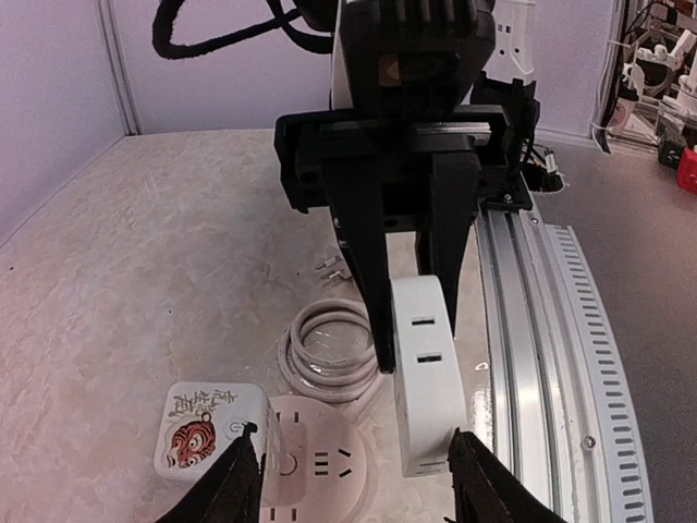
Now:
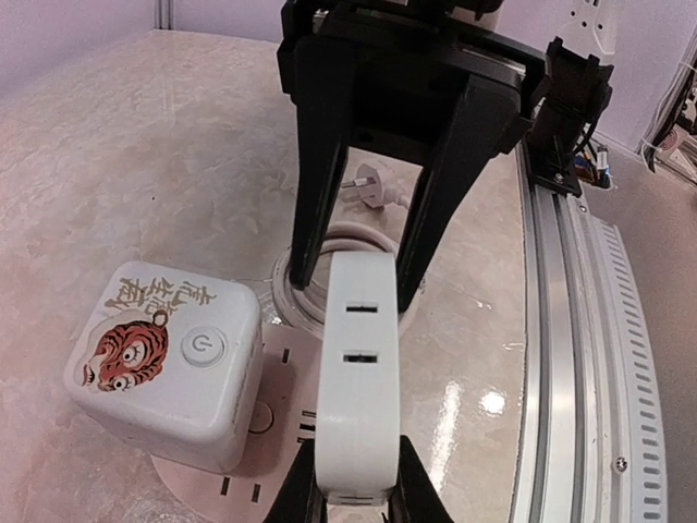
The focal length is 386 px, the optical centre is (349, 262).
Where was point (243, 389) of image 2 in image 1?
[267, 448]
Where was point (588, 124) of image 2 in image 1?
[527, 139]
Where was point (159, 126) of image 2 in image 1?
[157, 243]
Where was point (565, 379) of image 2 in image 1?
[529, 381]
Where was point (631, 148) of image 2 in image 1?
[581, 135]
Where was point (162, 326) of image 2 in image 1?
[209, 421]
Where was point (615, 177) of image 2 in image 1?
[567, 173]
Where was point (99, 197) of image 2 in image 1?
[126, 318]
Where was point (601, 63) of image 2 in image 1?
[525, 83]
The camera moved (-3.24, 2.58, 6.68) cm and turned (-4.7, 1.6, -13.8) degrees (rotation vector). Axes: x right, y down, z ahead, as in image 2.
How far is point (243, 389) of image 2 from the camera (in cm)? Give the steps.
In image 1: (267, 448)
Lens distortion: too large to triangulate
Depth by eye ~ 11.2 cm
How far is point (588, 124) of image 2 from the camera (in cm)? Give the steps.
In image 1: (527, 139)
Lens distortion: too large to triangulate
Depth by eye ~ 39.7 cm
